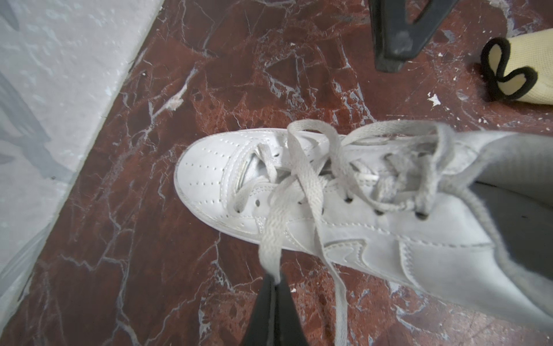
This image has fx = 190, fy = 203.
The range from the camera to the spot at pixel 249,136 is 6.0 inches.
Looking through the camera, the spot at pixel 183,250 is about 7.6 inches away.
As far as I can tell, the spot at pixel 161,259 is 7.7 inches from the camera.
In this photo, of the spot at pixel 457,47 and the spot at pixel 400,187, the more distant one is the spot at pixel 457,47.
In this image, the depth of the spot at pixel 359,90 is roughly 8.1 inches.
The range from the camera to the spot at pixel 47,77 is 9.6 inches.
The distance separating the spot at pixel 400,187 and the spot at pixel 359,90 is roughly 6.4 inches.
